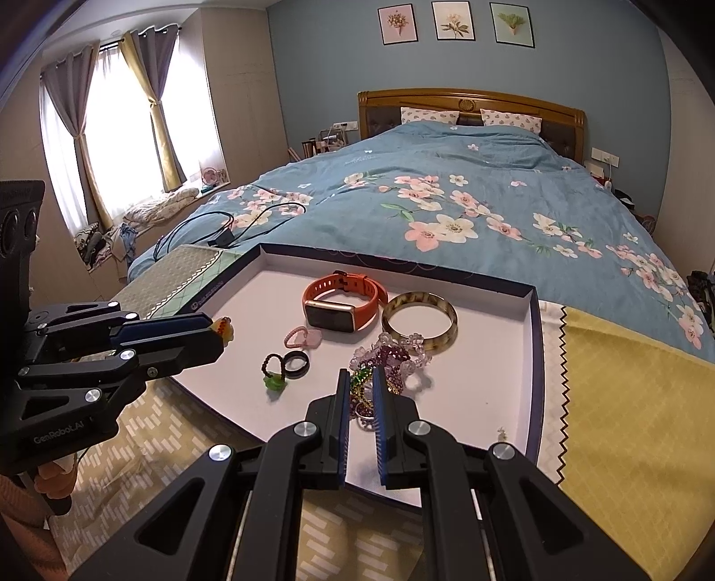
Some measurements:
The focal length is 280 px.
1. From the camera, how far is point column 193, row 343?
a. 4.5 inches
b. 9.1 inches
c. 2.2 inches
a. 4.5 inches
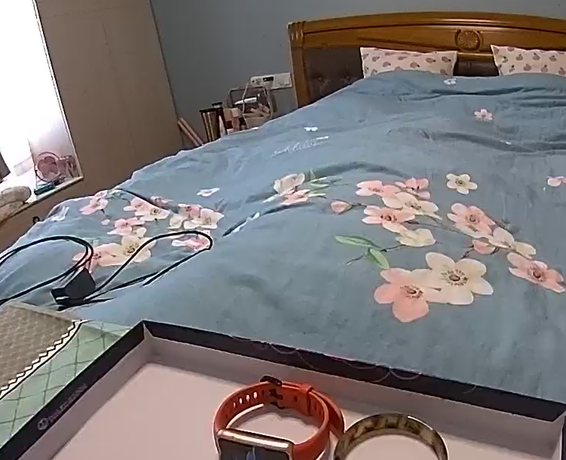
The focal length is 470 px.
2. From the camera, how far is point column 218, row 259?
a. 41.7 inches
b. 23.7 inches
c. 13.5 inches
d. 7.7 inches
b. 23.7 inches
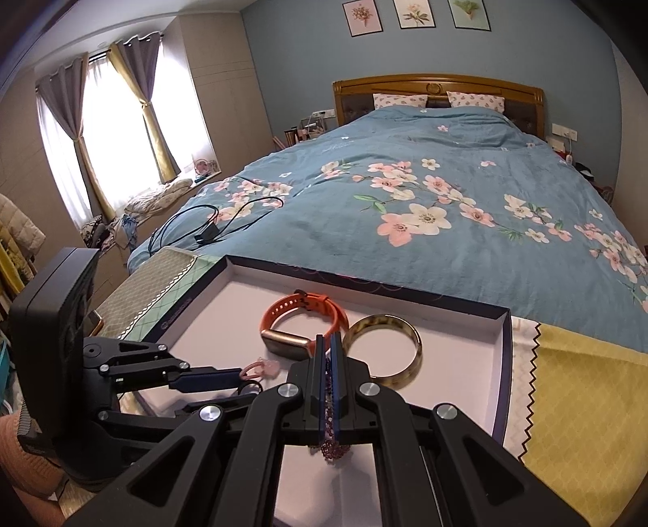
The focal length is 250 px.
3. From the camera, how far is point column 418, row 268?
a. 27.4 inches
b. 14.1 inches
b. 14.1 inches
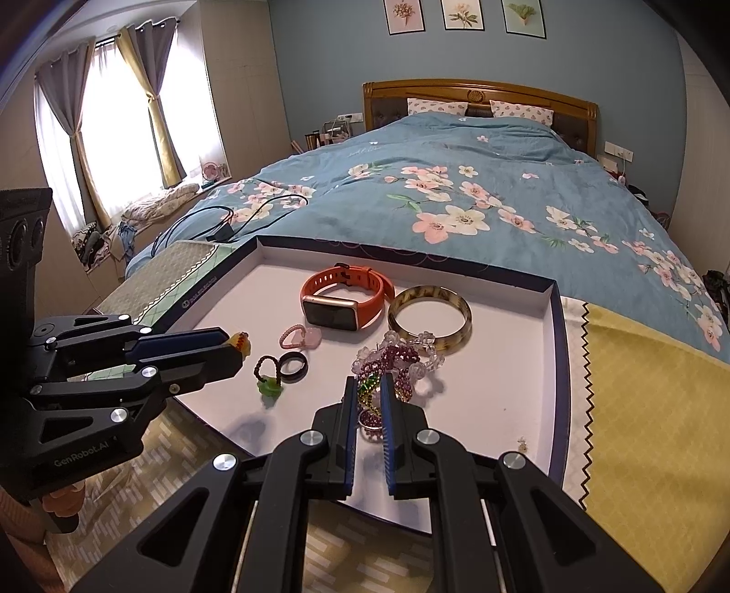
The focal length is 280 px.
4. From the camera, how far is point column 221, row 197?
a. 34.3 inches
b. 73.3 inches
a. 34.3 inches
